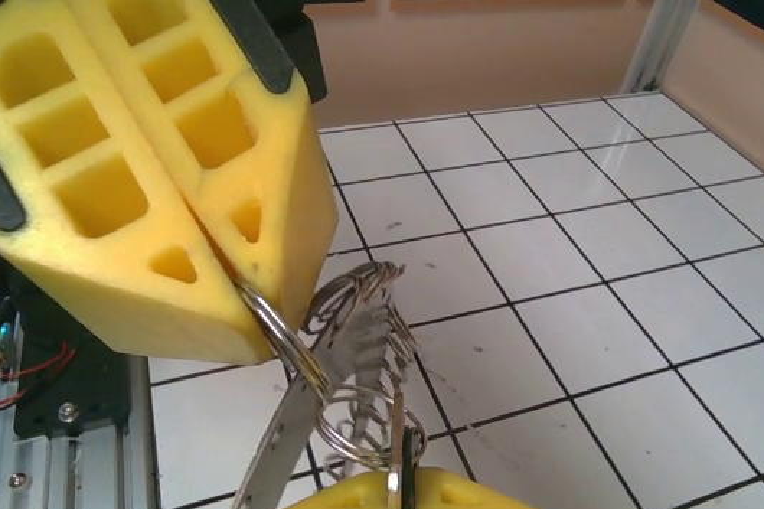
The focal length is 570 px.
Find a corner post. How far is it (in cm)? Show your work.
Location: (672, 15)
Endpoints: (652, 8), (687, 25)
Size in pixels = sqrt((687 - 652)**2 + (25 - 8)**2) = 39 px
Real size ~ 5.4 cm
Distance = focal length * real size / size in pixels = 570 * 5.4 / 39 = 78.9 cm
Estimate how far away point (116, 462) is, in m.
0.373
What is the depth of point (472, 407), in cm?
42.4
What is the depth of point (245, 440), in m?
0.392
